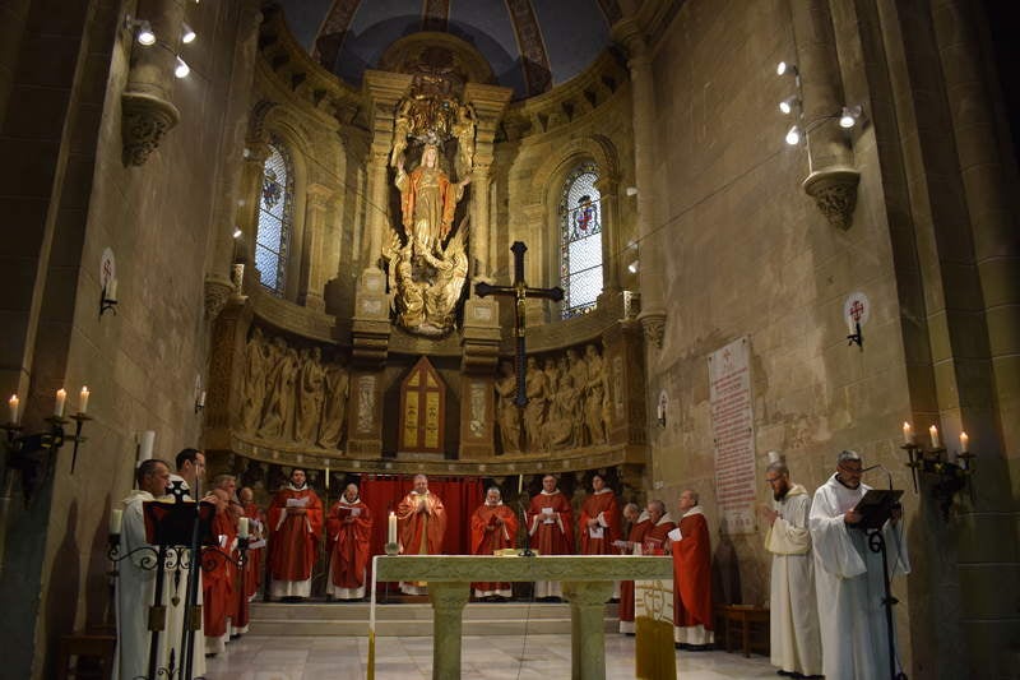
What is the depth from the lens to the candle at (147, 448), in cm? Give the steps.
Opposite edges: (148, 430), (143, 461)
Physical size parallel to the image plane ≈ 30.5 cm
Size in pixels = √((148 − 143)² + (461 − 430)²) = 31 px
Focal length ≈ 820 px
Distance from the camera = focal length × physical size ÷ size in pixels = 820 × 30.5 ÷ 31 = 806.8 cm
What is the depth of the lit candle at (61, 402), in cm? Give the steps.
Opposite edges: (62, 387), (58, 418)
Physical size parallel to the image plane ≈ 22.1 cm
Size in pixels = √((62 − 58)² + (418 − 387)²) = 31 px
Distance from the camera = focal length × physical size ÷ size in pixels = 820 × 22.1 ÷ 31 = 584.6 cm
